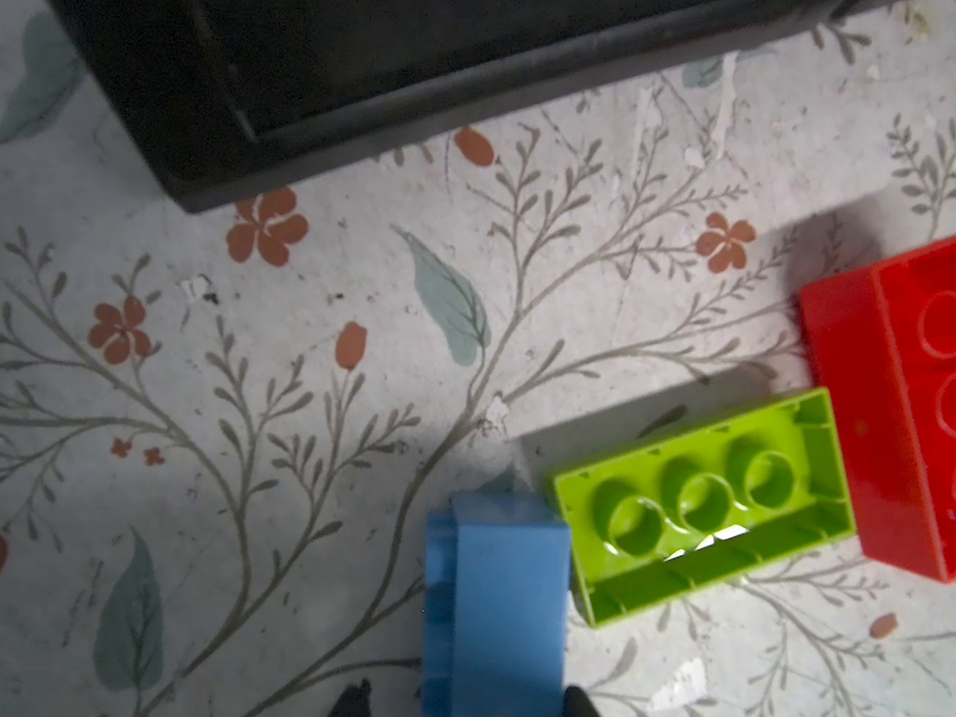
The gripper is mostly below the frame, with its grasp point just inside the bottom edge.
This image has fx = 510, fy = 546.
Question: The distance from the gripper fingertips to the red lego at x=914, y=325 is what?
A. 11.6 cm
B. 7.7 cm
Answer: A

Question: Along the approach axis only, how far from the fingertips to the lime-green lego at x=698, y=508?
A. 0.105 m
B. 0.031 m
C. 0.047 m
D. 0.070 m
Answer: B

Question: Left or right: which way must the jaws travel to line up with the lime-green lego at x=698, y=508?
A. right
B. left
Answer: A

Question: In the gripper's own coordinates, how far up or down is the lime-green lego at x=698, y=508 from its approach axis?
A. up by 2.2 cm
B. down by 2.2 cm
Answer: A

